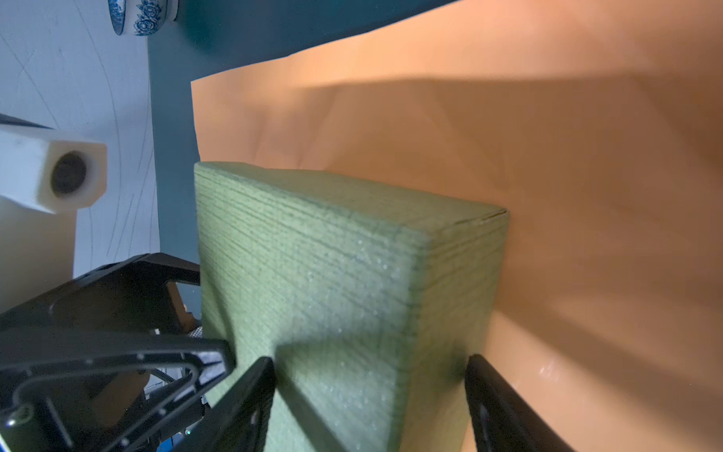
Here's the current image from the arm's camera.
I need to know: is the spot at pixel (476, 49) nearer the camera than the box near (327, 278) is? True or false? False.
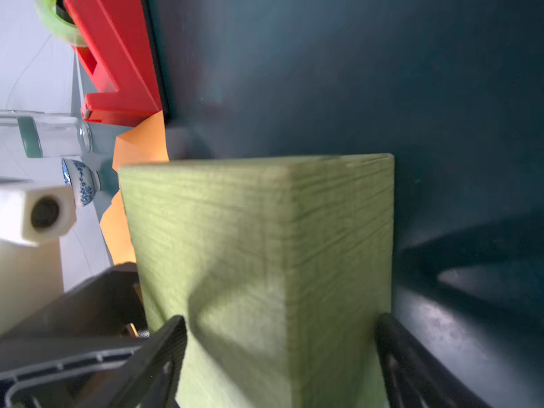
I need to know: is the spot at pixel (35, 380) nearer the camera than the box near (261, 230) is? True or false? False.
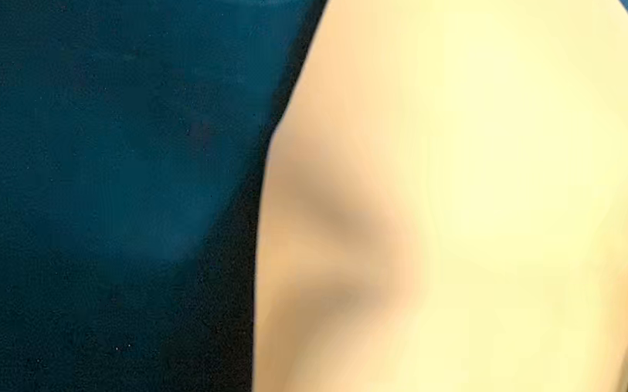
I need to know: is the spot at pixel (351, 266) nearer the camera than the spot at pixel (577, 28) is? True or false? True.
